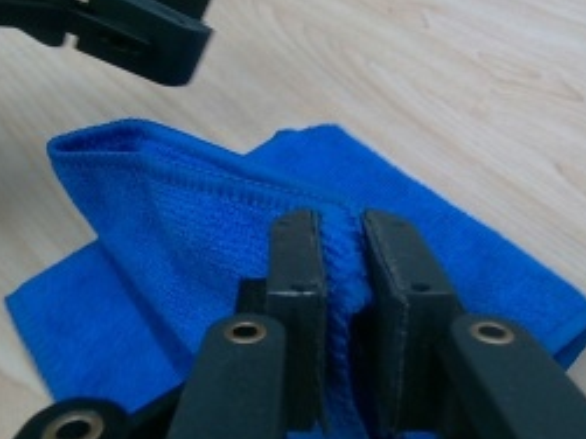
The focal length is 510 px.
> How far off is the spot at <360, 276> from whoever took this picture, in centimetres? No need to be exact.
9
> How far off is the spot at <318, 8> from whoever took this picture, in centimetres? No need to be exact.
33
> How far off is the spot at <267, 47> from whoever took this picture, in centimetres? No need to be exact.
30
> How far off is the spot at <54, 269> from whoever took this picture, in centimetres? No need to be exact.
20
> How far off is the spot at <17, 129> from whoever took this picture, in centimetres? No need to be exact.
27
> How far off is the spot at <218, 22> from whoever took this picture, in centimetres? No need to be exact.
33
